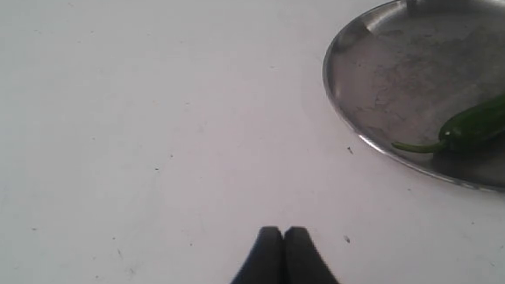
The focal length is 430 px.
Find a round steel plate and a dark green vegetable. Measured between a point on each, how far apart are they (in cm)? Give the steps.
Round steel plate: at (384, 48), depth ≈ 39.2 cm
Dark green vegetable: at (489, 116), depth ≈ 29.4 cm
Difference across the image ≈ 8.2 cm
Depth difference = 39.2 - 29.4 = 9.8 cm
Straight-line distance = sqrt(difference across the image^2 + depth difference^2) = sqrt(8.2^2 + 9.8^2) = 12.8 cm
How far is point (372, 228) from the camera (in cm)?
25.9
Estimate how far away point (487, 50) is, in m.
0.379
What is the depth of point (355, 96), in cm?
35.0
